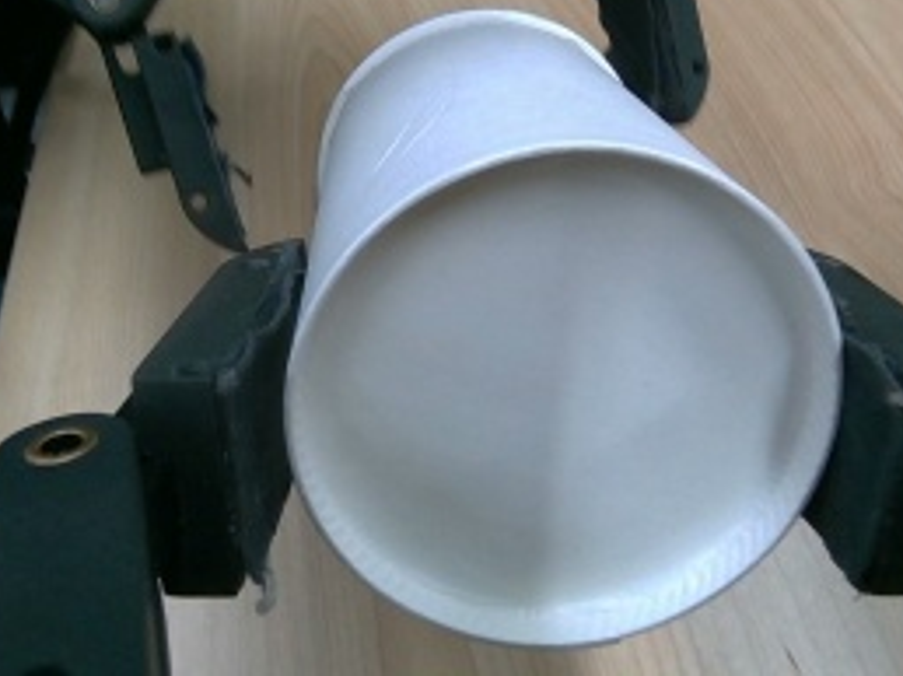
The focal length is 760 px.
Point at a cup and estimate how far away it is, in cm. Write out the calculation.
Location: (565, 373)
Edges: (340, 552), (702, 157)
Size in pixels = √((702 − 340)² + (552 − 157)²) = 536 px
True size ≈ 5.2 cm
Depth = focal length × true size ÷ size in pixels = 760 × 5.2 ÷ 536 = 7.4 cm
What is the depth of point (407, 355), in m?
0.07
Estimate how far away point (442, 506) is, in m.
0.08
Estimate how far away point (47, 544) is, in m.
0.06
